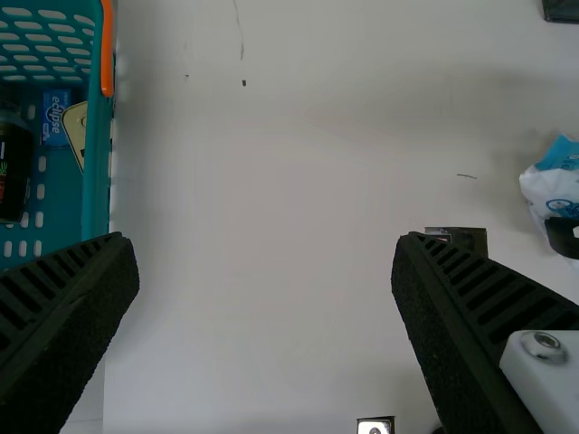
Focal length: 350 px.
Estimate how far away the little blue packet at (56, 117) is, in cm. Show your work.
True span: about 7.4 cm
Endpoints: (56, 89), (56, 146)
Apparent span = 146 - 89 = 57 px
Distance from the camera = focal length * true span / apparent span = 350 * 7.4 / 57 = 45.4 cm
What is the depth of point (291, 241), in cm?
35.0
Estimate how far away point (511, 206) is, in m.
0.383
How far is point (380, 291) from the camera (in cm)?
35.5
